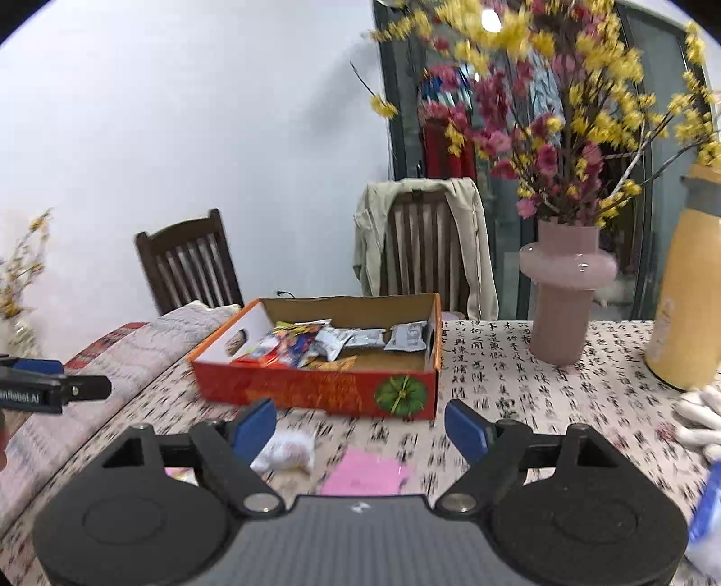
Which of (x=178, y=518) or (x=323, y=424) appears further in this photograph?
(x=323, y=424)

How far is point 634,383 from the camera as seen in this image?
1.139ft

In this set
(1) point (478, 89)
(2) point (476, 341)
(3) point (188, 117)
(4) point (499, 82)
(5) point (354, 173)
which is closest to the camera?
(4) point (499, 82)

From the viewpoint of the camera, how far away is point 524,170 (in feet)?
1.145

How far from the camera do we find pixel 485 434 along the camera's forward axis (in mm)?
95

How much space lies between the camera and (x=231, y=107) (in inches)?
44.76

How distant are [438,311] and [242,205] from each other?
1177mm

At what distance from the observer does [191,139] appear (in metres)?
0.965

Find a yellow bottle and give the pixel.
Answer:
(684, 297)

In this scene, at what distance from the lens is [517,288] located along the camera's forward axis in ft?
6.337

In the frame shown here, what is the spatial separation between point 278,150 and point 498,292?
5.209ft

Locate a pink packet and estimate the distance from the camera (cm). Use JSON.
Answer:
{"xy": [364, 473], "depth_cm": 28.3}

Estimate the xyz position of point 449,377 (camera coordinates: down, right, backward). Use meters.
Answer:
(0.070, 0.117, -0.438)

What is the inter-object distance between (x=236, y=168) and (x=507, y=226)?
5.042 feet

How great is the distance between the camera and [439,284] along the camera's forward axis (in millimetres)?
1290

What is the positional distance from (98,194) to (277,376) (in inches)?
30.98

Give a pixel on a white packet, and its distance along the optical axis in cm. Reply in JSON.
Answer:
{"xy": [288, 450], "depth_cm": 31.3}

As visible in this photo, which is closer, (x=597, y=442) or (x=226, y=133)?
(x=597, y=442)

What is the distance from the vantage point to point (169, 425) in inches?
15.31

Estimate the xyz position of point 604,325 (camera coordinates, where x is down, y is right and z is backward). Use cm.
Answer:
(0.0, 44.6, -50.0)
